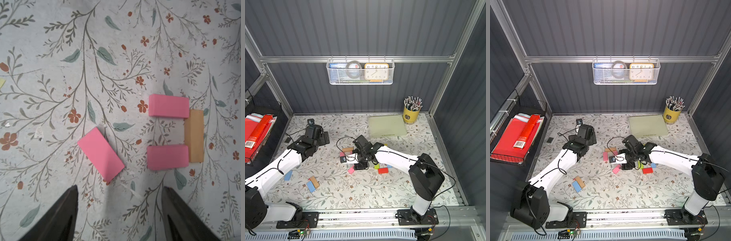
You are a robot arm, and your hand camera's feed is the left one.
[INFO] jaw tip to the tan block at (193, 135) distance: 15.8 centimeters
